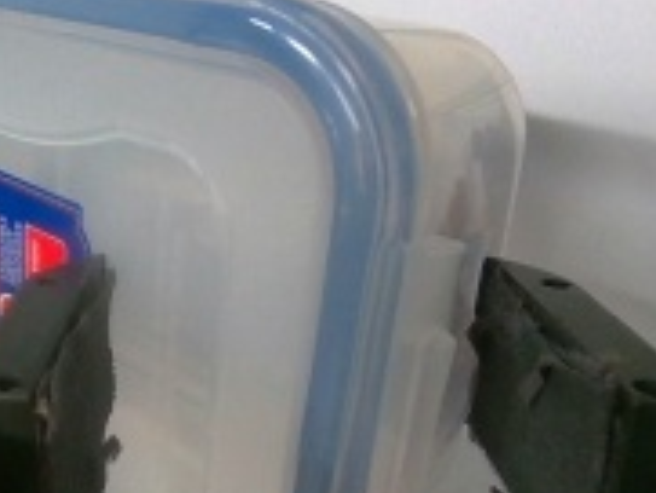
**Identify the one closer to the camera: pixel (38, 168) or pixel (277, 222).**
pixel (277, 222)

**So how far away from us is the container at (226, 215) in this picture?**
0.084 m

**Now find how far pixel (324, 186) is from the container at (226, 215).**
0.014 m

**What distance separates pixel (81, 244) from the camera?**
0.102 m

